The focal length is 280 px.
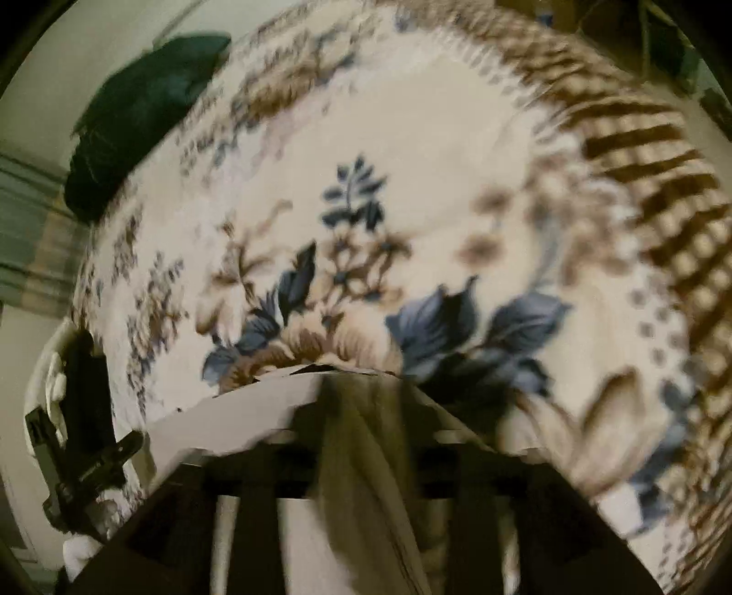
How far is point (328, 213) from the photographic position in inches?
8.41

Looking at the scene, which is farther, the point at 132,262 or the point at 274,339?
the point at 132,262

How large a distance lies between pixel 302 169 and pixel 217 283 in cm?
14.2

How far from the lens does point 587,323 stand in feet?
0.385

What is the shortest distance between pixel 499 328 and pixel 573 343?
45mm

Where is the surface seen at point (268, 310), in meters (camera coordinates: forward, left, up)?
(0.219, 0.074, 0.001)

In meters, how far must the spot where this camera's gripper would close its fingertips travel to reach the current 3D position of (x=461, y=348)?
0.062

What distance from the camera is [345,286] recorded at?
0.192 meters

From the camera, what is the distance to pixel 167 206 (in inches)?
15.66

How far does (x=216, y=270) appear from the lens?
26.5cm

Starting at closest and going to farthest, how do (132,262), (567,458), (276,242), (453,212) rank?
(567,458) < (453,212) < (276,242) < (132,262)

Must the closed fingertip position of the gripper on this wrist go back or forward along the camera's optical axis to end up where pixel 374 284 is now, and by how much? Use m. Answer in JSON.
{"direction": "forward", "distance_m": 0.054}

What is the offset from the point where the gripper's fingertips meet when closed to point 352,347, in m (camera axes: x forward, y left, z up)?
(0.050, 0.006, 0.013)

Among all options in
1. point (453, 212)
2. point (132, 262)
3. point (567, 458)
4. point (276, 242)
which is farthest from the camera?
point (132, 262)

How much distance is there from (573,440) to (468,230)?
0.141 metres

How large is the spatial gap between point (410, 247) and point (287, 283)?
10.0 centimetres

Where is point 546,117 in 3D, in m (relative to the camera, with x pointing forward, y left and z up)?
(0.139, -0.141, 0.146)

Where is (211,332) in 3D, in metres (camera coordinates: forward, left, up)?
(0.249, 0.146, -0.021)

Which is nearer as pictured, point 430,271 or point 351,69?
point 430,271

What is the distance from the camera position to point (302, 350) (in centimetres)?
19.6

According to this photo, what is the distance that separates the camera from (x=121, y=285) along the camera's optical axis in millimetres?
444

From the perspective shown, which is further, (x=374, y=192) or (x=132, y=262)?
(x=132, y=262)

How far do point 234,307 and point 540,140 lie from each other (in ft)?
0.936

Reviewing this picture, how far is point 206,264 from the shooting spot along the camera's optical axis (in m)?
0.279

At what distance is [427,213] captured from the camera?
0.176 metres

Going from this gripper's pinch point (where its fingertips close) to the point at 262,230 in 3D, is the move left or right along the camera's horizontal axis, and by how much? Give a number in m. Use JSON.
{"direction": "left", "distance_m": 0.093}

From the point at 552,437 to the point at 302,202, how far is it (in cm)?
25.3
